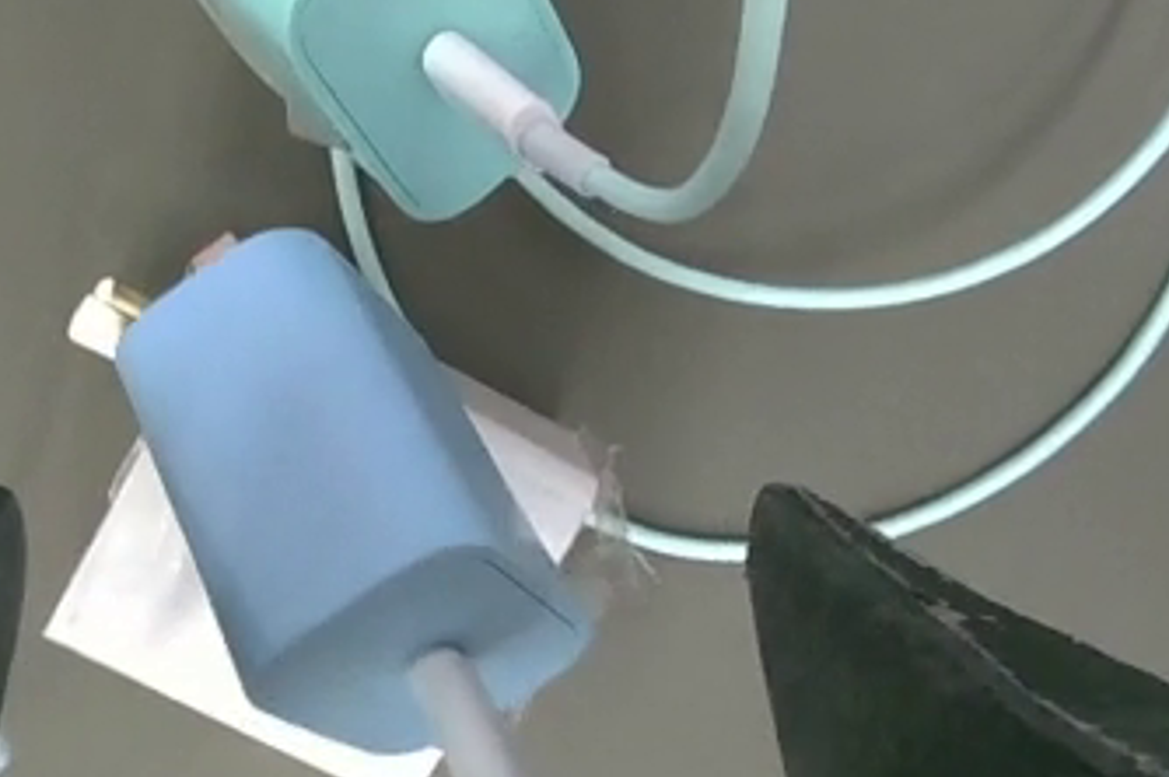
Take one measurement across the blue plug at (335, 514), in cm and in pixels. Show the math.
Physical size ≈ 4.6 cm
Endpoints: (192, 273), (418, 655)
Apparent size = √((418 − 192)² + (655 − 273)²) = 444 px
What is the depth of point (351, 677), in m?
0.129
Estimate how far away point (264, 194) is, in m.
0.201
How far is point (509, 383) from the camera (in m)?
0.211
